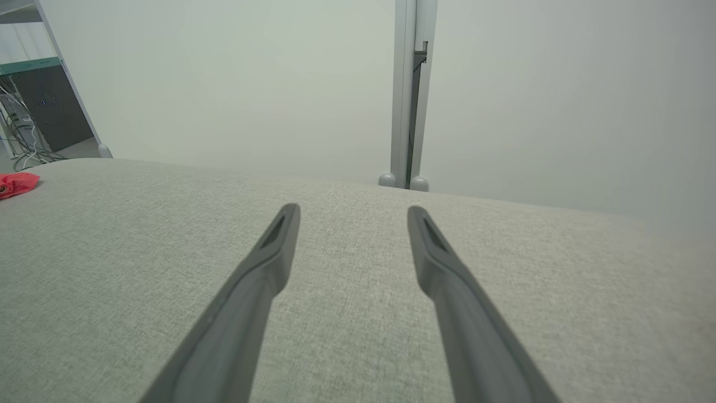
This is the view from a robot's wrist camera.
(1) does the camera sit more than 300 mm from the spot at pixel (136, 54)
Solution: Yes.
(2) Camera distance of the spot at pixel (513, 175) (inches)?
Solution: 20.9 in.
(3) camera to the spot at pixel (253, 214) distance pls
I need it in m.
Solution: 0.260 m.
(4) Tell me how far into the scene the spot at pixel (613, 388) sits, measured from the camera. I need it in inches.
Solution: 4.8 in.
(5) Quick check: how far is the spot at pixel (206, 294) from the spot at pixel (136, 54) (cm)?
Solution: 79.3 cm.
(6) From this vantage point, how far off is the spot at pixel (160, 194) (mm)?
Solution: 306 mm.
